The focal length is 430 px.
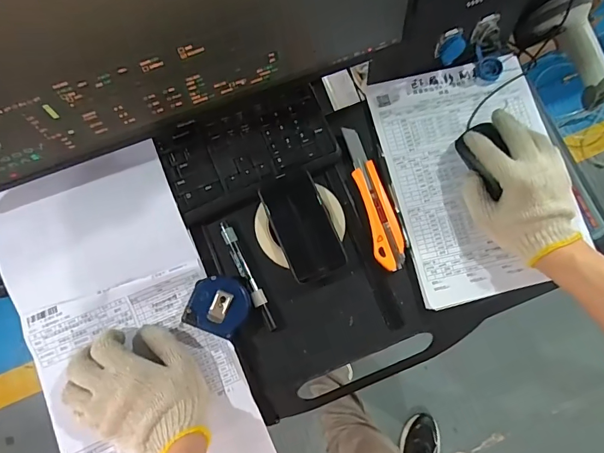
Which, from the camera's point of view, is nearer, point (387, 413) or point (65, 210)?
point (65, 210)

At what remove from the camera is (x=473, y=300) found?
50.3 centimetres

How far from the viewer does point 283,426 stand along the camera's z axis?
4.330 ft

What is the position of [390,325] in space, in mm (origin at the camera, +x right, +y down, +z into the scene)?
(105, 117, 502)

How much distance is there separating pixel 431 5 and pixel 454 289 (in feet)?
1.06

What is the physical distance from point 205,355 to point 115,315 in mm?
116

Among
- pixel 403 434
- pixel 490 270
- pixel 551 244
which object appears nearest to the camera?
pixel 551 244

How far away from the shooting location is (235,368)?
0.49 metres

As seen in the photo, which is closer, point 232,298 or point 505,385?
point 232,298

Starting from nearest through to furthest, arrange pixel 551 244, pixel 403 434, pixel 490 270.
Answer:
pixel 551 244 → pixel 490 270 → pixel 403 434

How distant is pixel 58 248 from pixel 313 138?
1.081ft

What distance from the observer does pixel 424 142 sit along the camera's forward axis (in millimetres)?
547

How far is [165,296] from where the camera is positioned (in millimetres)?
506

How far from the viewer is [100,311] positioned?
496 millimetres

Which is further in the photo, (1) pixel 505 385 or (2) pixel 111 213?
(1) pixel 505 385

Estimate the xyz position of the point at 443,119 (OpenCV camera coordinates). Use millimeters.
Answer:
(185, -140, 556)

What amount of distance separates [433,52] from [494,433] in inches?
48.47

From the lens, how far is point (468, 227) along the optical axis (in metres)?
0.52

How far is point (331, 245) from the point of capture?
0.50 meters

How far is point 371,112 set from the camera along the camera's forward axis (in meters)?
0.55

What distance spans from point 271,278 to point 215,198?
118mm

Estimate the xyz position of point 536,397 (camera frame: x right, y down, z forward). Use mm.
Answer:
(703, 514, 1278)

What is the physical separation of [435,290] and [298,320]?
0.17m
